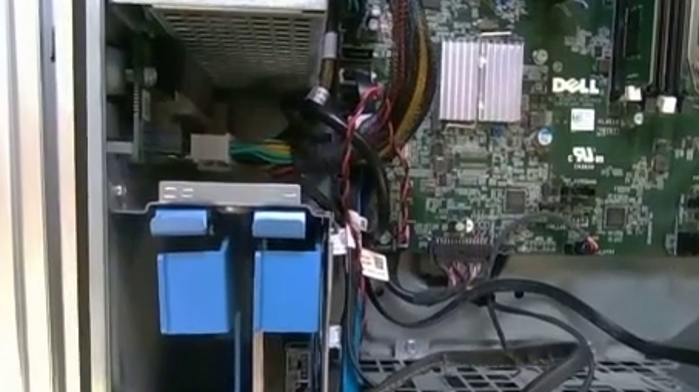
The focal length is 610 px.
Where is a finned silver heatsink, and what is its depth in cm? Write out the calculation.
Location: (481, 76)
Endpoints: (481, 37), (481, 120)
Size in the image = 120 - 37 = 83 px
True size: about 4.3 cm
Depth = focal length * true size / size in the image = 610 * 4.3 / 83 = 31.6 cm
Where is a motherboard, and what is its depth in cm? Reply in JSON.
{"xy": [624, 103], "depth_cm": 33.4}
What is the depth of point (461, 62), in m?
0.32
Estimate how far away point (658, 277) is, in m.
0.36
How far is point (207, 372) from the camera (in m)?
0.34
